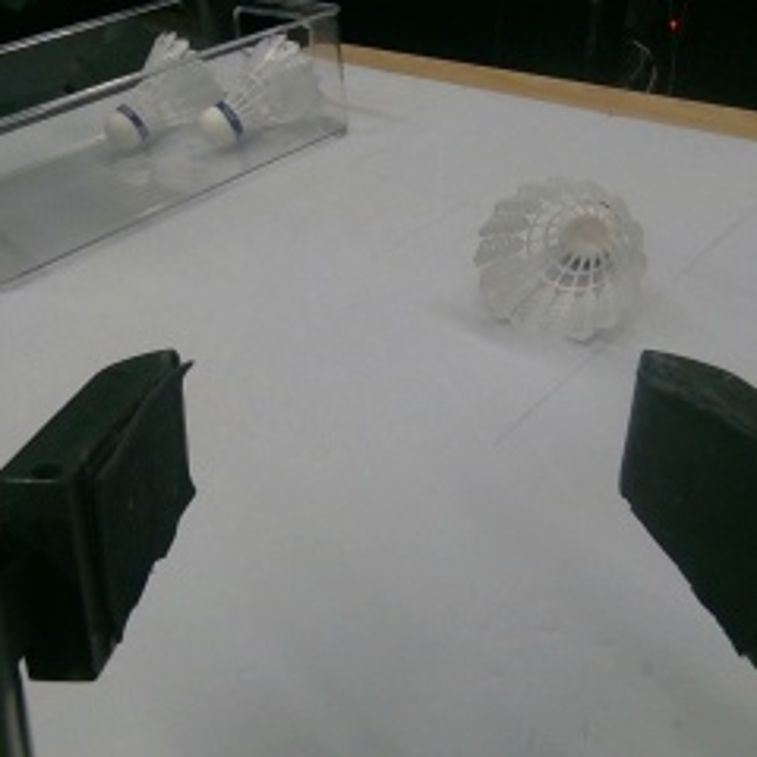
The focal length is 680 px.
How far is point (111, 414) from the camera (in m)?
0.078
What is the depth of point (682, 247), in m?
0.311
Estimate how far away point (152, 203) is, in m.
0.385
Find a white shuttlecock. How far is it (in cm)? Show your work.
Pixel: (559, 260)
Endpoints: (480, 242), (641, 272)
Size in the image = √((641 - 480)² + (272 - 242)²) = 164 px
True size ≈ 6.1 cm
Depth = focal length × true size / size in the image = 680 × 6.1 / 164 = 25.3 cm
